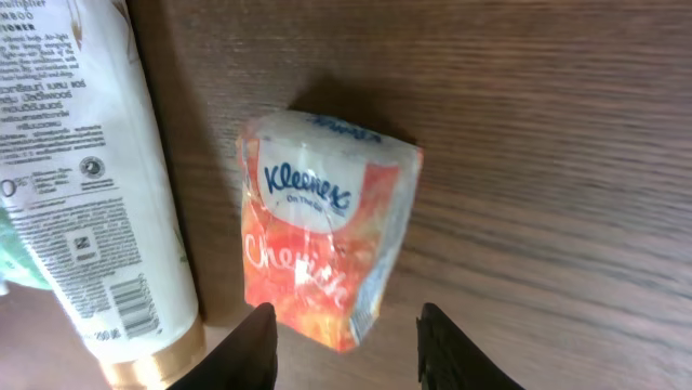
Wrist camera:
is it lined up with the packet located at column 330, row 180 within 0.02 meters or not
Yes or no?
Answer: no
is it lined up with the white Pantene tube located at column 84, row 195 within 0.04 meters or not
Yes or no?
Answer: no
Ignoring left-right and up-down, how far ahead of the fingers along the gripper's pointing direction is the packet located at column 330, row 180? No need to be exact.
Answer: 0.02 meters
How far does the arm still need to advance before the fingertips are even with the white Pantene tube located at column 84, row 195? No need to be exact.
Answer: 0.04 meters
